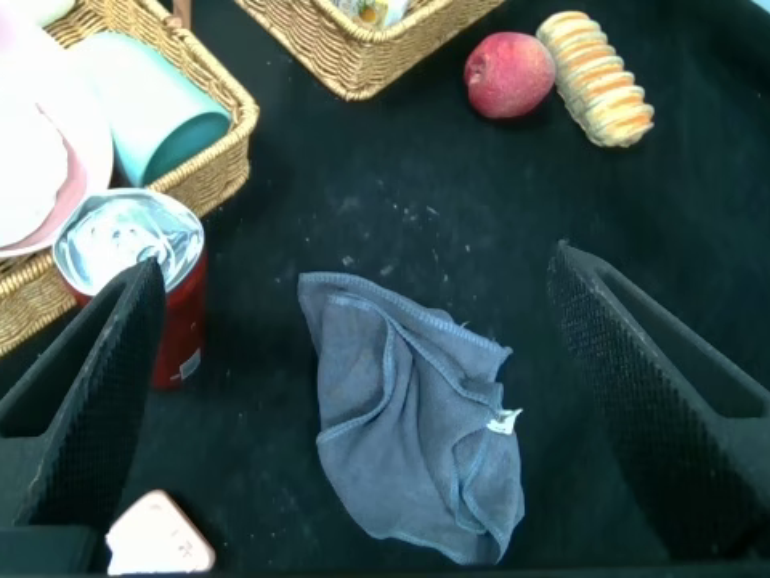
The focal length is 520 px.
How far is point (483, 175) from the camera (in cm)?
44.0
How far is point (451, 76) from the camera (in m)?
0.477
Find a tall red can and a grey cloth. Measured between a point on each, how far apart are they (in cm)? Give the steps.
Tall red can: pixel (129, 225), depth: about 20.9 cm
Grey cloth: pixel (417, 458), depth: about 30.5 cm
Difference across the image: about 18.5 cm
Depth difference = 30.5 - 20.9 = 9.6 cm
Straight-line distance = sqrt(difference across the image^2 + depth difference^2) = sqrt(18.5^2 + 9.6^2) = 20.8 cm
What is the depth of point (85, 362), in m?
0.086
